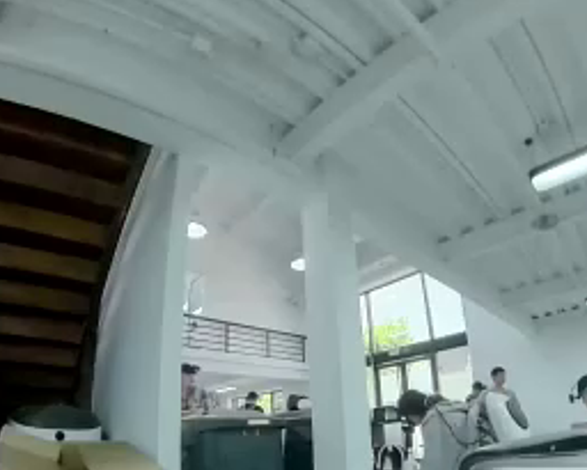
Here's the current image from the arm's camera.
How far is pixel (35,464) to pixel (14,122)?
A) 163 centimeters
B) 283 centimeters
A
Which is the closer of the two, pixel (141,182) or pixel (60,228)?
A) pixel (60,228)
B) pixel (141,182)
A
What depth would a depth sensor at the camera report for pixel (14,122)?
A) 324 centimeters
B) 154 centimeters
B
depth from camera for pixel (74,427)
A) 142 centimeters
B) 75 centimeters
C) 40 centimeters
A
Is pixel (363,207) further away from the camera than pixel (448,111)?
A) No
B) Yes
B
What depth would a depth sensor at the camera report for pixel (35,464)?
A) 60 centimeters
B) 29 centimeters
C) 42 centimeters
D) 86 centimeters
D
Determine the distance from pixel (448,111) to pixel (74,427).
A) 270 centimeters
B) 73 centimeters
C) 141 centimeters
A
